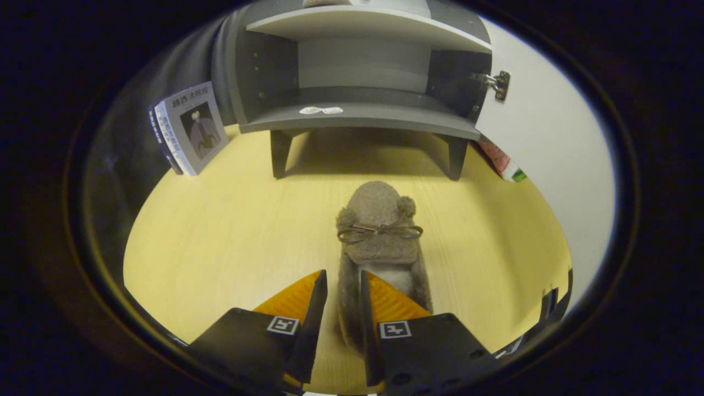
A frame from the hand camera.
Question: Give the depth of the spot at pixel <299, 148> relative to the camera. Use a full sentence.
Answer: Looking through the camera, the spot at pixel <299, 148> is about 34.5 centimetres away.

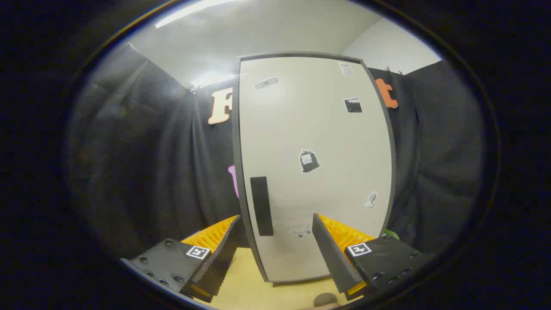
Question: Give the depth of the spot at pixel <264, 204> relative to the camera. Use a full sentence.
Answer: Looking through the camera, the spot at pixel <264, 204> is about 26.9 centimetres away.

